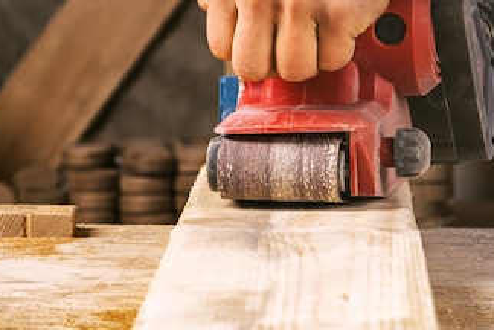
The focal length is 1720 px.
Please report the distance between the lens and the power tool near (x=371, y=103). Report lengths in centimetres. 98.0 centimetres
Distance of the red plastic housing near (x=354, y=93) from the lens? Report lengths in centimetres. 98.3 centimetres
